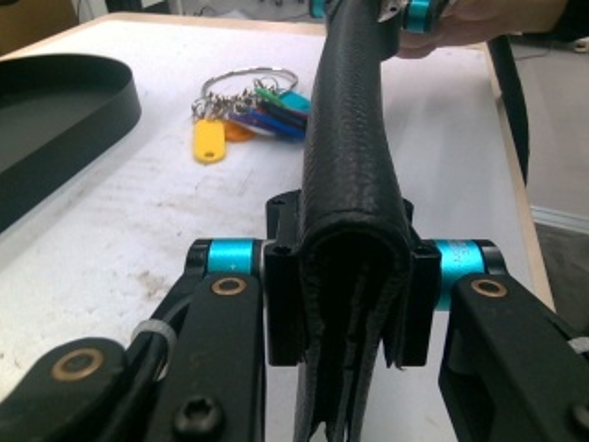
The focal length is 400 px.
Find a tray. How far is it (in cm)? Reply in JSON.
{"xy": [17, 120], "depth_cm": 32.0}
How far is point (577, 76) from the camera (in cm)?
206.5
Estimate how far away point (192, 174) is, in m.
0.263
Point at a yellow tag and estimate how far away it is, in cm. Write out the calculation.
Position in the image: (208, 127)
Edges: (194, 140), (223, 140)
Size in pixels = 223 - 194 = 29 px
Physical size ~ 2.1 cm
Depth = focal length * physical size / size in pixels = 400 * 2.1 / 29 = 29.0 cm
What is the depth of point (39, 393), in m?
0.053
